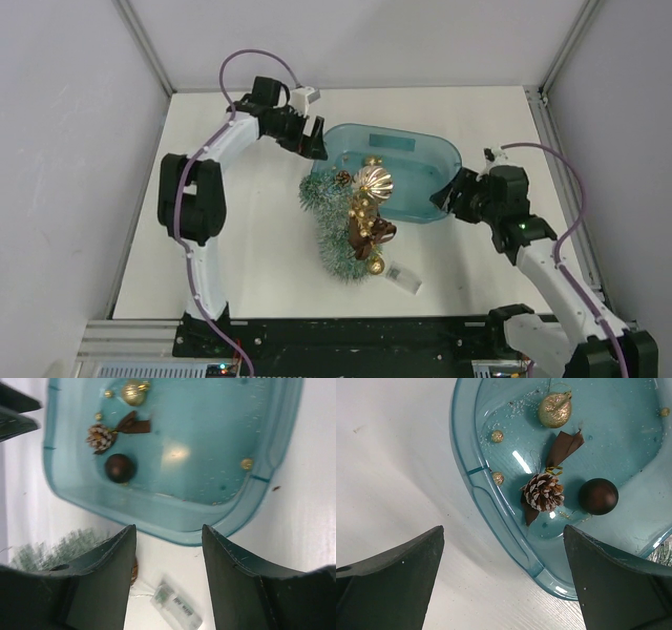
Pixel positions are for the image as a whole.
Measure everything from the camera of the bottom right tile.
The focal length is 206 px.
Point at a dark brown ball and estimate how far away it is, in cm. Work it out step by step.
Position in the image: (598, 496)
Endpoints: (598, 478), (598, 515)
Size in the image = 515 - 478 = 37 px
Real size: about 4.6 cm
Depth = focal length * real size / size in the image = 206 * 4.6 / 37 = 25.6 cm
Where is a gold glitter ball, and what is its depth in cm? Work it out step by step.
Position in the image: (554, 409)
Endpoints: (553, 392), (555, 427)
Size in the image = sqrt((555 - 553)^2 + (427 - 392)^2) = 35 px
Real size: about 3.8 cm
Depth = focal length * real size / size in the image = 206 * 3.8 / 35 = 22.4 cm
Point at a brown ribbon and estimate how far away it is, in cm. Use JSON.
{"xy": [565, 446], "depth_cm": 24.7}
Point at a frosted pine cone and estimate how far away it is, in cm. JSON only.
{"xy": [544, 491], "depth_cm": 21.7}
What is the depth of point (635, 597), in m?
0.068
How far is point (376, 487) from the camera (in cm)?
19.7
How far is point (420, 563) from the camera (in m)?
0.109
